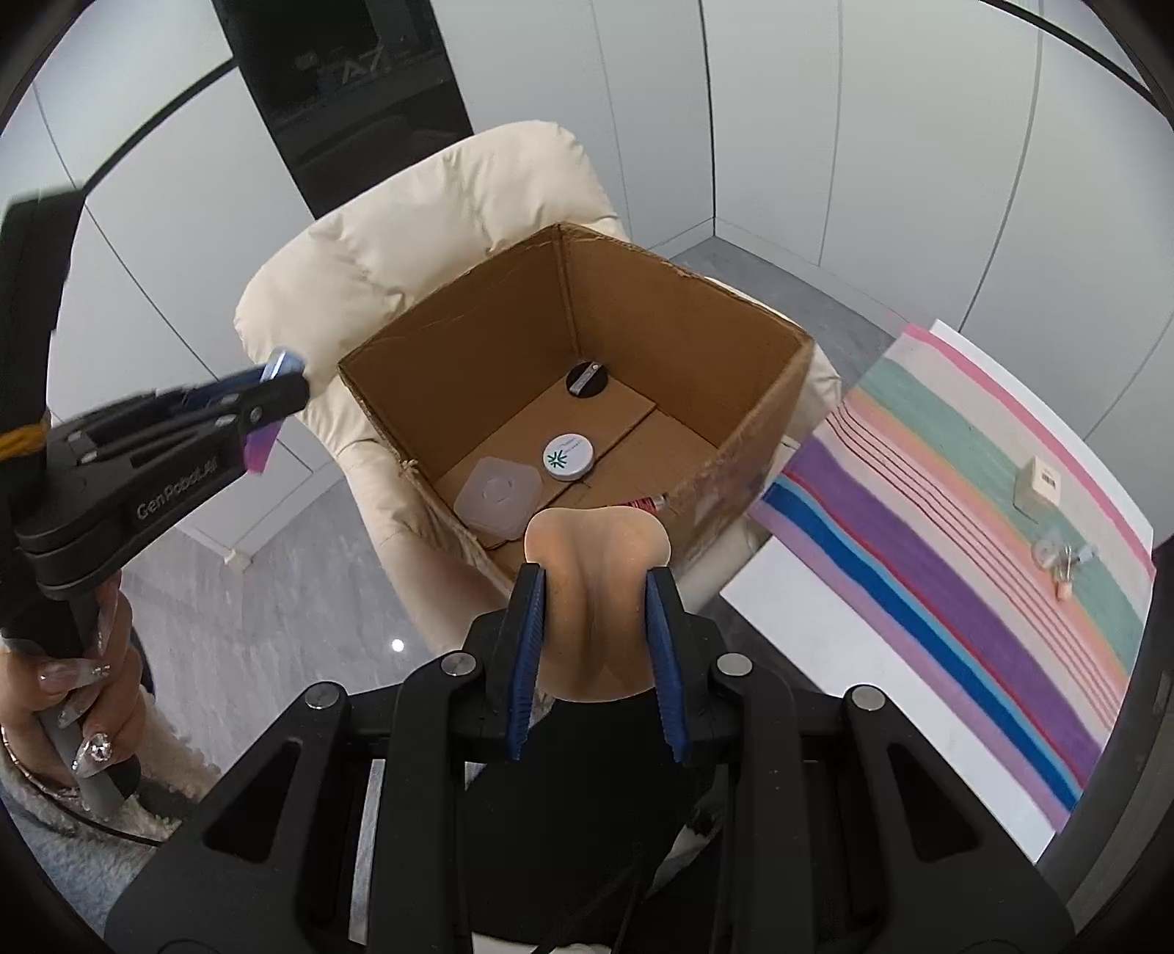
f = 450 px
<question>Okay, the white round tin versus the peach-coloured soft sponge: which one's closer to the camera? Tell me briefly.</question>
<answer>the peach-coloured soft sponge</answer>
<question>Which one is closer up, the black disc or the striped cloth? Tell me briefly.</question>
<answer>The striped cloth is the nearer one.</answer>
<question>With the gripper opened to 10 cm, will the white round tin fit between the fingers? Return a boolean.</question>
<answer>True</answer>
